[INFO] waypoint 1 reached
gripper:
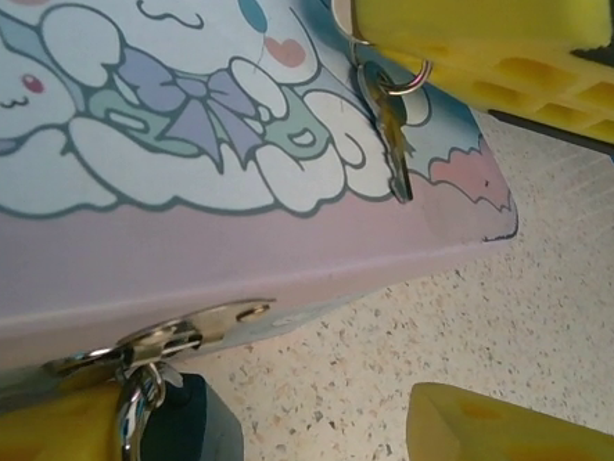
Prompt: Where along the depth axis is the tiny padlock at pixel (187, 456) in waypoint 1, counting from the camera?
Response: 85 mm from the camera.

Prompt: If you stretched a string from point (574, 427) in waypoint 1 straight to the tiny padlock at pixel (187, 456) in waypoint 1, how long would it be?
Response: The distance is about 56 mm.

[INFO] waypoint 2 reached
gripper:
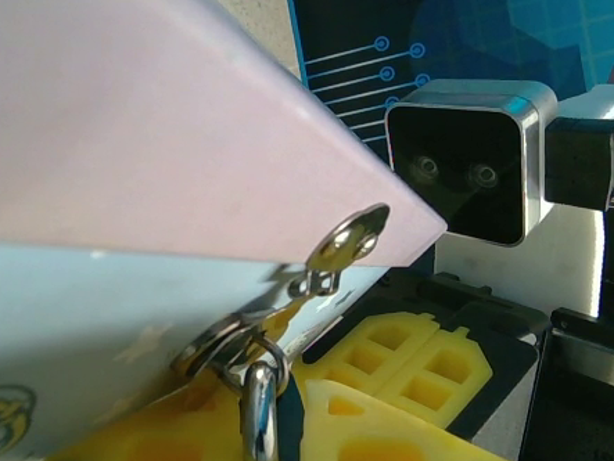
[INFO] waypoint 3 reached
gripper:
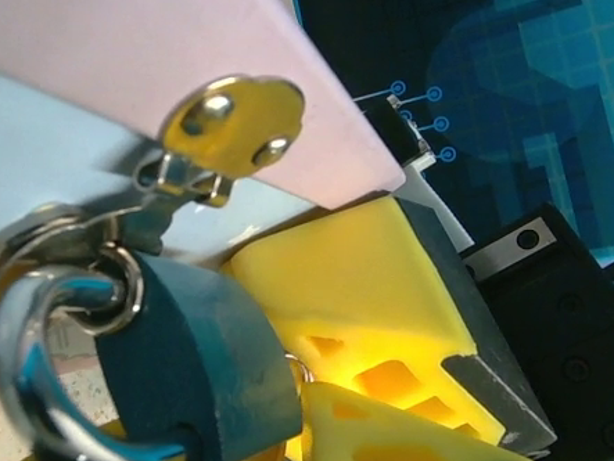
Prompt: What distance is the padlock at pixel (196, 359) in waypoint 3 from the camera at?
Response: Approximately 57 mm.

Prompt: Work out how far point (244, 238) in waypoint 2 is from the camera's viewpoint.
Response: Approximately 66 mm.

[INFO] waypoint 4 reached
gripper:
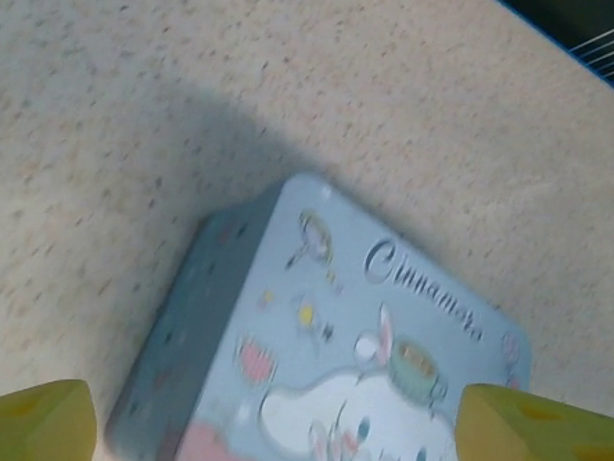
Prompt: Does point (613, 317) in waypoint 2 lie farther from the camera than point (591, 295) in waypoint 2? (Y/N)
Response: Y

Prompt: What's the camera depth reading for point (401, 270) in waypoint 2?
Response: Maybe 188 mm.

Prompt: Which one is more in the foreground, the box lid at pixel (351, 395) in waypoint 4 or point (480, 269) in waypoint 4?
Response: The box lid at pixel (351, 395) in waypoint 4, I think.

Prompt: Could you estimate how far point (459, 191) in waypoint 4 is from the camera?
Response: It's 408 mm away.

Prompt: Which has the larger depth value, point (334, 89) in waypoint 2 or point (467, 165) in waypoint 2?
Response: Point (334, 89) in waypoint 2, it's more distant.

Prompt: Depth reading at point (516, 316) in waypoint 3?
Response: Point (516, 316) in waypoint 3 sits about 144 mm away.

